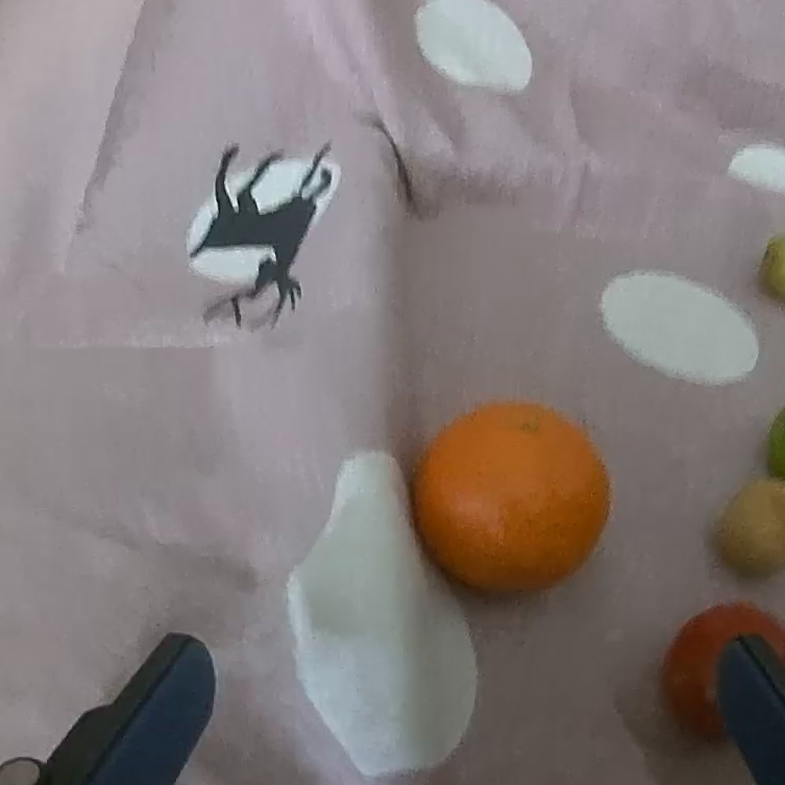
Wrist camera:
is the pink polka-dot cloth at (369,147) closer to the camera than the big orange at (512,496) or farther? one word please
farther
In the photo, is the big orange at (512,496) right or left of the pink polka-dot cloth at (369,147)?
right
Robot gripper fingers open to 100 mm: is the big orange at (512,496) too wide to fit between them?
no
When the big orange at (512,496) is moved to the pink polka-dot cloth at (369,147), is the motion up or down in the image?
up
